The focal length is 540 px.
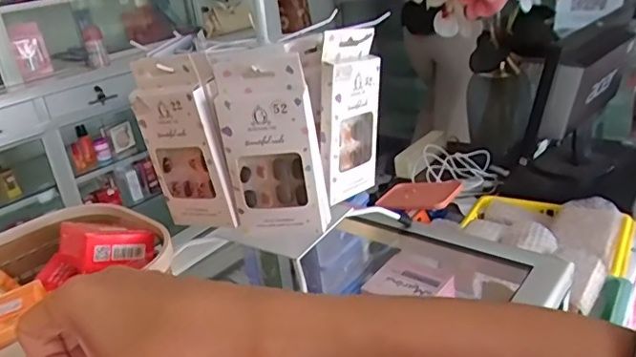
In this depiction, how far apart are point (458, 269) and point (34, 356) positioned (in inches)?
16.78

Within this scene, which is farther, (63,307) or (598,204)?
(598,204)

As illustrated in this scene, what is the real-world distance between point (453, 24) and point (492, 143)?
0.29m

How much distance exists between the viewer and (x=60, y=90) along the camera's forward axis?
5.351ft

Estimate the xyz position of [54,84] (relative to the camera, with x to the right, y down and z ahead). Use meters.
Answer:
(-0.792, -0.283, 1.636)

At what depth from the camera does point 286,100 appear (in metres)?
0.39

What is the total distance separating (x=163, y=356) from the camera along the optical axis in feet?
0.73

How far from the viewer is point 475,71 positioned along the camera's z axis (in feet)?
3.94

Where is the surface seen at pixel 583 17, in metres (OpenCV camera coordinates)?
(0.640, -0.387, 1.307)

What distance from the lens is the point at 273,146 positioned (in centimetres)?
41.0

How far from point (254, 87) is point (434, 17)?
3.025 feet

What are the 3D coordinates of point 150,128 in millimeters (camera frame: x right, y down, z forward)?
(-135, -40, 439)

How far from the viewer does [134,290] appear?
237 mm

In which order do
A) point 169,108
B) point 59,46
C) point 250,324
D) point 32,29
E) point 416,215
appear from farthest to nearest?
point 59,46 → point 32,29 → point 416,215 → point 169,108 → point 250,324

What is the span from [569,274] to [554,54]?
0.52 m

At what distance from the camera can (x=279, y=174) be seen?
426mm

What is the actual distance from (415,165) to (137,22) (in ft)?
5.14

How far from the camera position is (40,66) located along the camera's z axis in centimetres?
175.4

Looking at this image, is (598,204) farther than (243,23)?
No

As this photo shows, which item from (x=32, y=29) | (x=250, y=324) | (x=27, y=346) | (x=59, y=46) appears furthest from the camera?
(x=59, y=46)

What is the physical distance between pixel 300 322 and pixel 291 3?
2524 millimetres

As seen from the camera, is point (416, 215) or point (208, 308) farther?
point (416, 215)

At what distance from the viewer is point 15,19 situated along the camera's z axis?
1.76 meters
